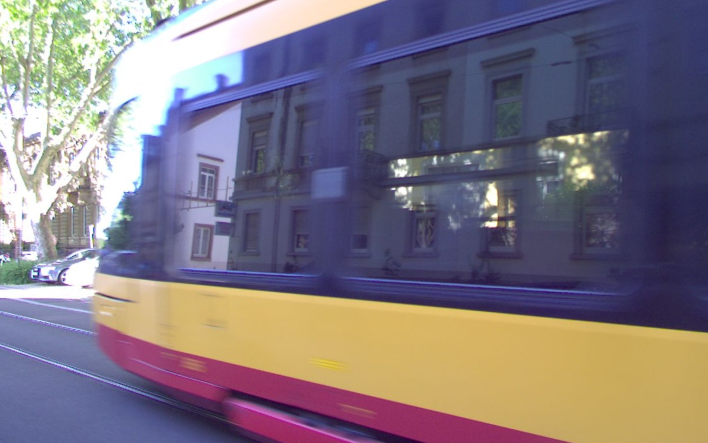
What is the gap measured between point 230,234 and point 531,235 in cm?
209

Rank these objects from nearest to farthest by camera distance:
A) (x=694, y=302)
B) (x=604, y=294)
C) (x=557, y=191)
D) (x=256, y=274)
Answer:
(x=694, y=302) → (x=604, y=294) → (x=557, y=191) → (x=256, y=274)

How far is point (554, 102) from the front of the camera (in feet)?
8.43

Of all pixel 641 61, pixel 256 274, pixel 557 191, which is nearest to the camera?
pixel 557 191

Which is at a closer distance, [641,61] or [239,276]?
[239,276]

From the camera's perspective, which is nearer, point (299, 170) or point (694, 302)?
point (694, 302)

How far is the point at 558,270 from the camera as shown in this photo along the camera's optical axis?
258 cm

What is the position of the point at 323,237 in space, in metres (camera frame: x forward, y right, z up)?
(4.48, -0.23, -0.12)

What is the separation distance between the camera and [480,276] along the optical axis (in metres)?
2.74

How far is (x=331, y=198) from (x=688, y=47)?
2622 mm

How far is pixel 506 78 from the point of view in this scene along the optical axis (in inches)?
187

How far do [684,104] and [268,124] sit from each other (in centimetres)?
303

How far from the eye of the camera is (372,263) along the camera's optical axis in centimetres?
347

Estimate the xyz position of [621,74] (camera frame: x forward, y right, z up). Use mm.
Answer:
(4428, 1955, 1044)

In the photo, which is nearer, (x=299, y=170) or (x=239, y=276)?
(x=239, y=276)

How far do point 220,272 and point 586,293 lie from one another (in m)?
2.44

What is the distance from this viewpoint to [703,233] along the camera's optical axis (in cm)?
239

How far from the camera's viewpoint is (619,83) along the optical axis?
4.50m

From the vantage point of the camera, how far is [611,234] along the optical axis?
2514mm

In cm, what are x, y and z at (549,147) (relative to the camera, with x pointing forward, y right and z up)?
(262, 85, 31)

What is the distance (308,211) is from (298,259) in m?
0.36

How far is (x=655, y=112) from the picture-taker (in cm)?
460

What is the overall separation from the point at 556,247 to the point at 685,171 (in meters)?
2.68
